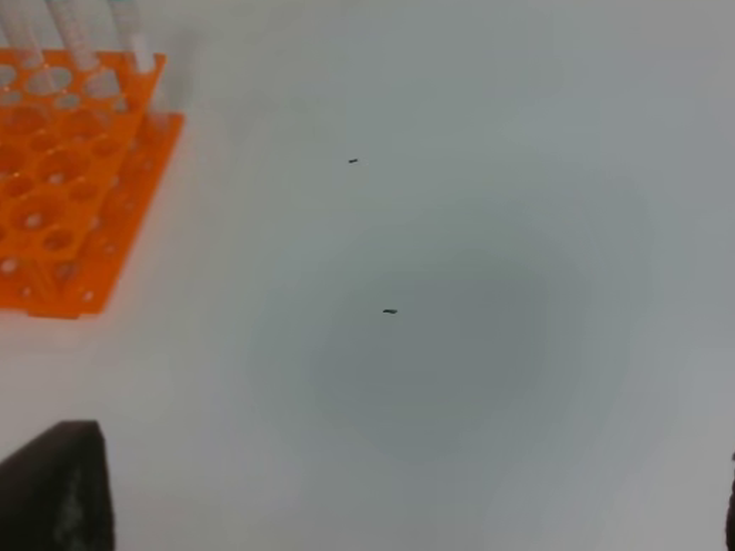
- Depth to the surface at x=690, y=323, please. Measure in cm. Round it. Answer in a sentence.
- The camera sees the surface at x=690, y=323 at a depth of 45 cm.
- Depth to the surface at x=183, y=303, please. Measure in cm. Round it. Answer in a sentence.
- The surface at x=183, y=303 appears at a camera distance of 48 cm.
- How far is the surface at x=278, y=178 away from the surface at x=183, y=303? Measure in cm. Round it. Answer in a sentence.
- In the real scene, the surface at x=278, y=178 and the surface at x=183, y=303 are separated by 11 cm, point to point.
